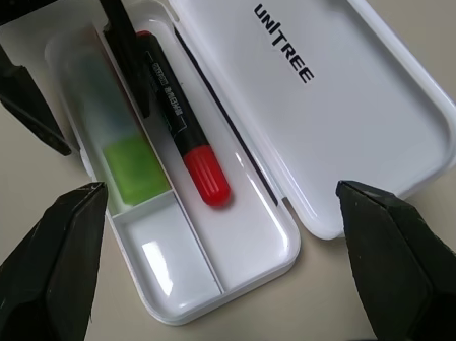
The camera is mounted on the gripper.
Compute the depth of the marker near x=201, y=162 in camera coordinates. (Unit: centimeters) 21.9
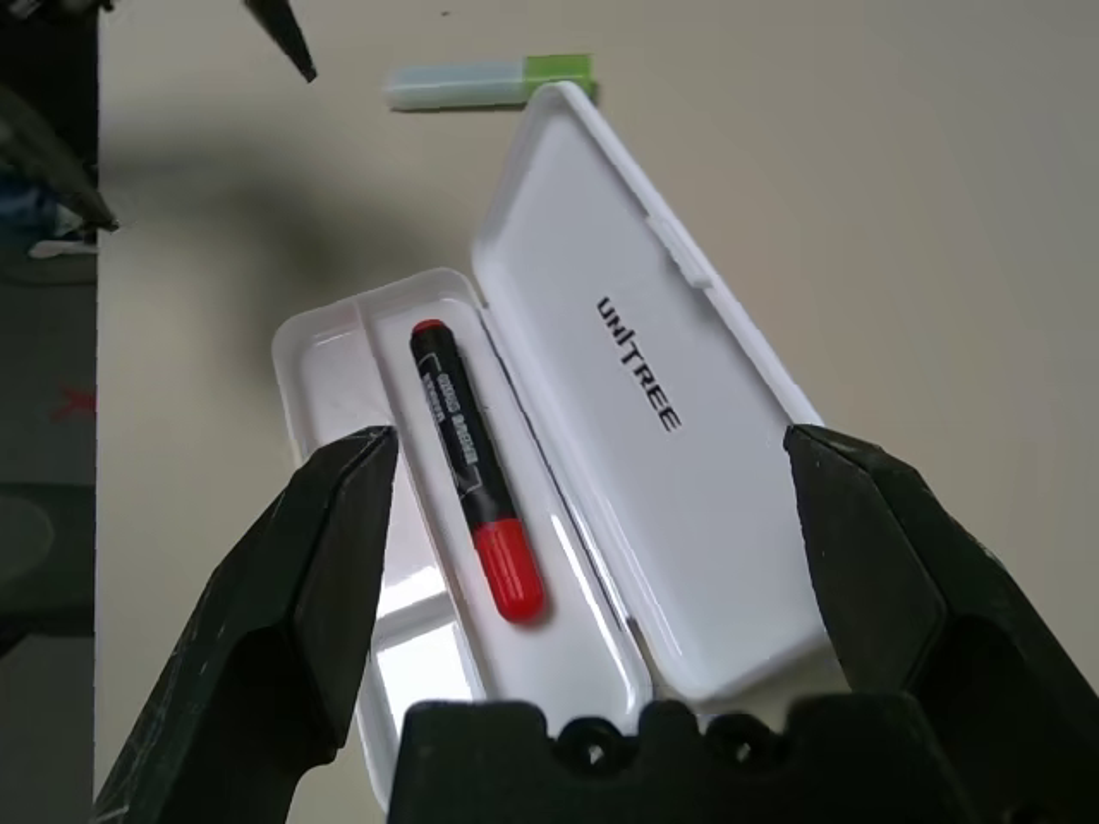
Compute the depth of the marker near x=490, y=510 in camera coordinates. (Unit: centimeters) 22.9
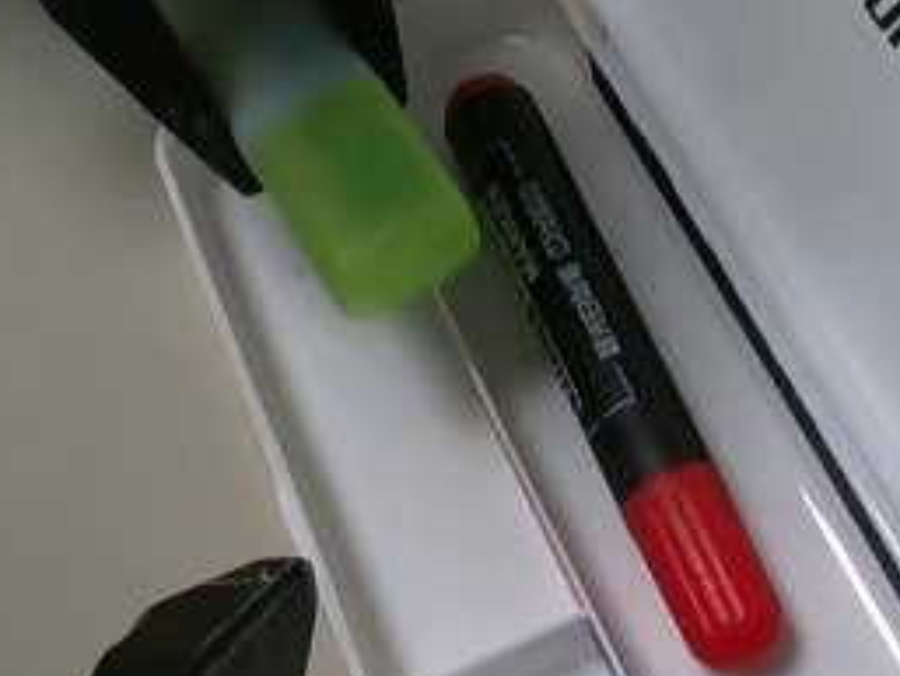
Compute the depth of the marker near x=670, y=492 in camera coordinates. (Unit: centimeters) 22.3
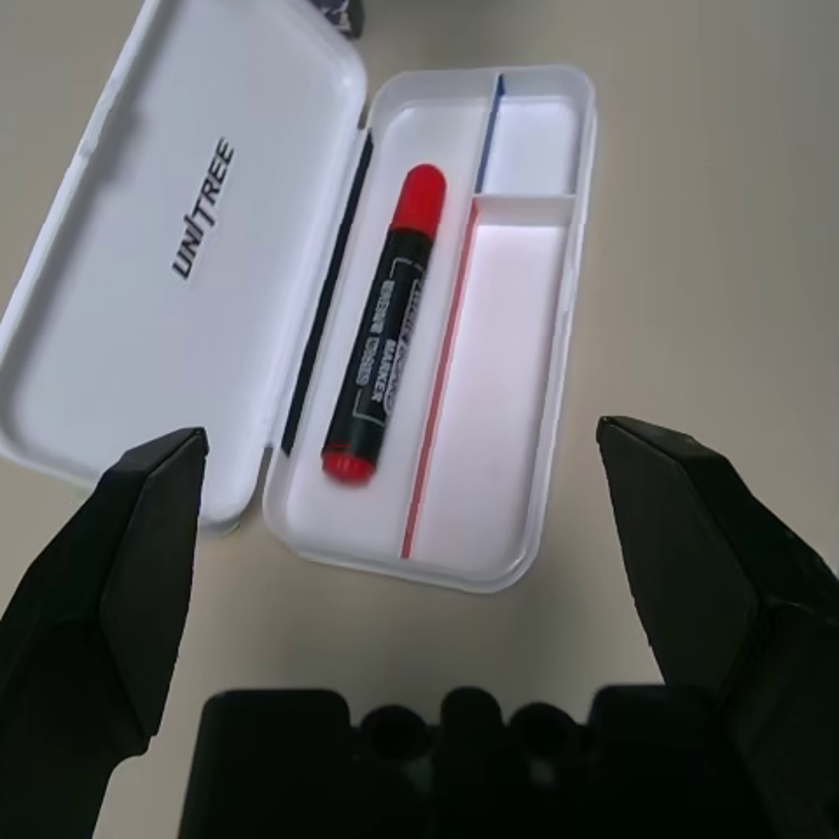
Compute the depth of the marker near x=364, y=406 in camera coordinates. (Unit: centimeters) 22.4
